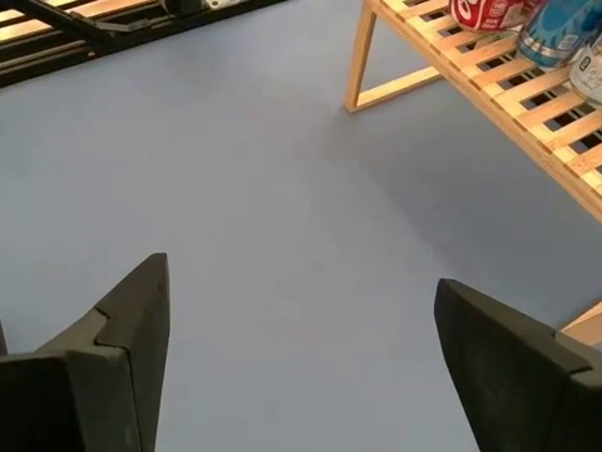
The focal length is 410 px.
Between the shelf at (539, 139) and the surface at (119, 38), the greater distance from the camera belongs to the surface at (119, 38).
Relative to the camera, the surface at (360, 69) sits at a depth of 517 mm.
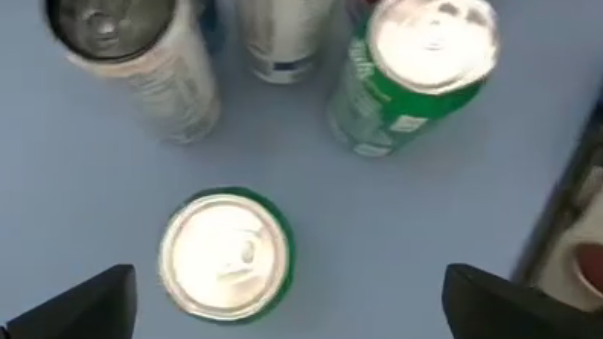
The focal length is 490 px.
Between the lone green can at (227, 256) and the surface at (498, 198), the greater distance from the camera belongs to the surface at (498, 198).
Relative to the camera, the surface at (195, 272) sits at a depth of 208 mm.
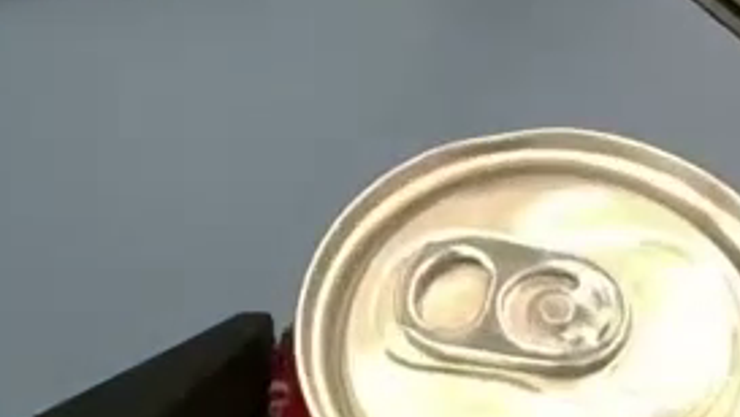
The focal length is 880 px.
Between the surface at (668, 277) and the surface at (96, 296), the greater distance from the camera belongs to the surface at (96, 296).
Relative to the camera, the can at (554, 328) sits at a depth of 93 mm.
